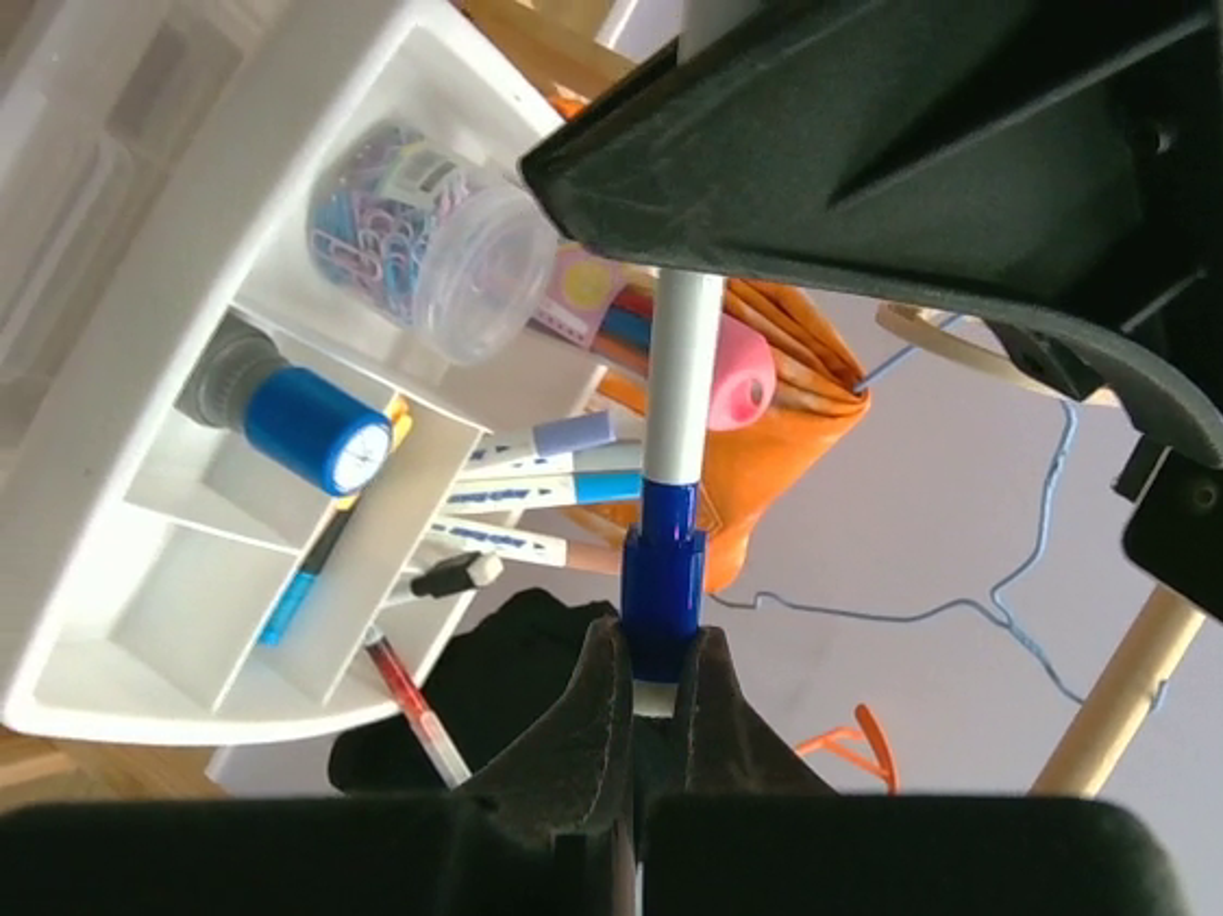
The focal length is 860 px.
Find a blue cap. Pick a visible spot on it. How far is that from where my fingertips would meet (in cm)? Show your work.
Where the fingertips would meet: pixel (667, 640), depth ≈ 14.9 cm
Blue cap: pixel (301, 418), depth ≈ 23.2 cm
Forward = object depth − fingertip depth = 23.2 − 14.9 = 8.3 cm
Right of the fingertips ≈ -10.3 cm
Down from the fingertips ≈ -4.9 cm
Distance = √(forward² + right² + down²) = √(8.3² + (-10.3)² + (-4.9)²) = 14.1 cm
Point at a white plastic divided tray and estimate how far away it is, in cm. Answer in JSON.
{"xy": [153, 538], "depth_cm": 27.8}
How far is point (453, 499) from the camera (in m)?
0.354
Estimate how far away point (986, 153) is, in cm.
11.3
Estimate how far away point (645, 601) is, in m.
0.132
